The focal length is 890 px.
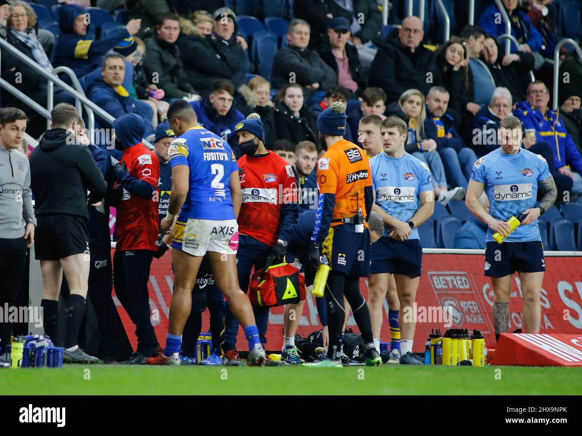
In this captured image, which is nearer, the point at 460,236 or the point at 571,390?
the point at 571,390

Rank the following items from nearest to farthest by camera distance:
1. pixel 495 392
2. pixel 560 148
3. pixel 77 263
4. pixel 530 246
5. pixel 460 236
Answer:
pixel 495 392, pixel 77 263, pixel 530 246, pixel 460 236, pixel 560 148

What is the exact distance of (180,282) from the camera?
7.68 metres

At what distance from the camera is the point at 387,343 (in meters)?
10.3

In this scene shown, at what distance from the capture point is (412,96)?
13340 mm

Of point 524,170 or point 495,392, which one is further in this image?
point 524,170

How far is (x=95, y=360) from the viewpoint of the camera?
315 inches

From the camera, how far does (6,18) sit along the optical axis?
37.0ft

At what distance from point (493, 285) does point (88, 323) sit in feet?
14.2

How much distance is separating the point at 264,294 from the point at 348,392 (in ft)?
9.50

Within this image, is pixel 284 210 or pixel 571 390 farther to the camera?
pixel 284 210

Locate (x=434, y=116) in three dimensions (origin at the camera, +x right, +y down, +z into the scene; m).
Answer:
(2.32, -1.63, 14.26)

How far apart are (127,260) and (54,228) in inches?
34.2

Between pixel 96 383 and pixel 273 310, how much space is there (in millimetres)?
4553

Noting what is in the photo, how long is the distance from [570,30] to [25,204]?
14560 mm

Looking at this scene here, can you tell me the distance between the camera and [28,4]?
39.7ft

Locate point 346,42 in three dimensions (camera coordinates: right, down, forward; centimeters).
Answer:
(95, -302, 1517)

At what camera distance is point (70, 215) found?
790 cm

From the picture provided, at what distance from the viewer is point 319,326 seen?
34.6 ft

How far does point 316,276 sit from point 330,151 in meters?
1.21

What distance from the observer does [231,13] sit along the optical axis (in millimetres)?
13893

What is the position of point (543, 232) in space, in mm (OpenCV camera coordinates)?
(3810, 224, 13327)

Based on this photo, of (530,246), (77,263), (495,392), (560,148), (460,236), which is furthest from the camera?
(560,148)
